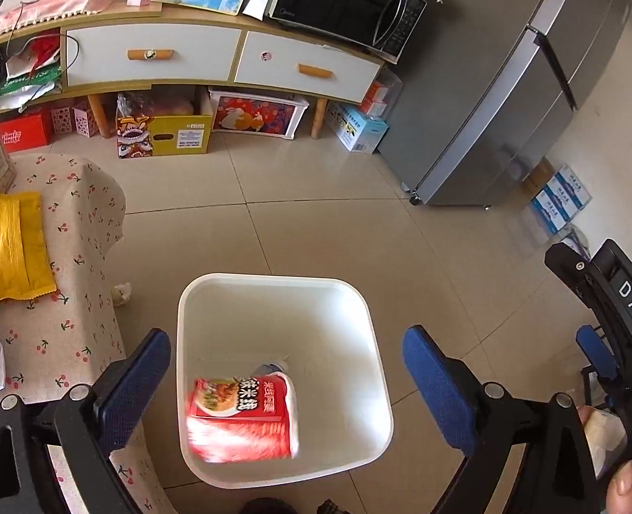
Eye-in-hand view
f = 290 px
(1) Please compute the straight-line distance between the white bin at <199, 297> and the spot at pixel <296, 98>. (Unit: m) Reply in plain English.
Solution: The Euclidean distance from the white bin at <199, 297> to the spot at pixel <296, 98> measures 0.841 m.
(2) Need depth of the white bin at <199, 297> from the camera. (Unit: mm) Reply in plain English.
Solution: The z-distance from the camera to the white bin at <199, 297> is 296 mm.
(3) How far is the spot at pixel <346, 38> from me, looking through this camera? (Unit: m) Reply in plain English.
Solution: From the viewpoint of this photo, the spot at pixel <346, 38> is 0.670 m away.
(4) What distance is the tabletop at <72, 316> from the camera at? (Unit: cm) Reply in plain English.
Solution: The tabletop at <72, 316> is at a depth of 17.3 cm.
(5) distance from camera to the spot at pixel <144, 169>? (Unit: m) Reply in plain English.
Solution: Looking through the camera, the spot at pixel <144, 169> is about 0.672 m away.
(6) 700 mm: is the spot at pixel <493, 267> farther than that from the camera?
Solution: yes
